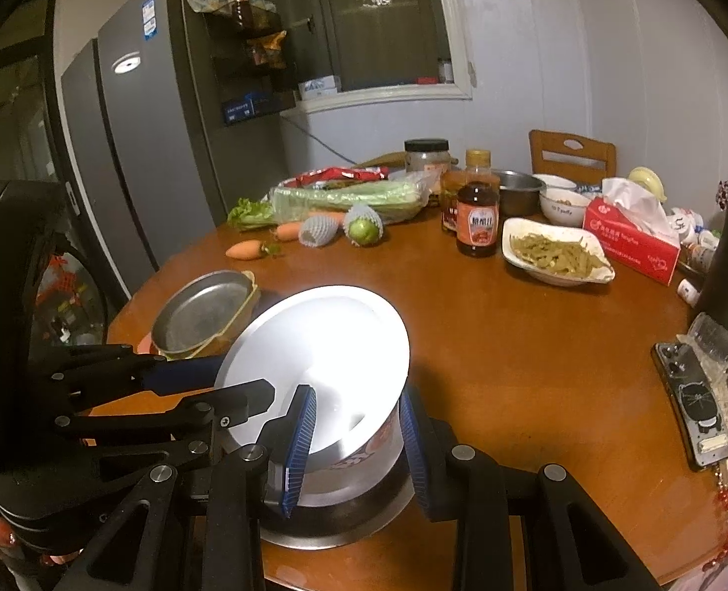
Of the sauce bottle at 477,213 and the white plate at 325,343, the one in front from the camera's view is the white plate.
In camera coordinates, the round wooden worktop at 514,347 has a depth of 0.27 metres.
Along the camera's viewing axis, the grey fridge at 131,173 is 0.92 metres out.
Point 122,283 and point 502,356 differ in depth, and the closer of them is point 502,356.
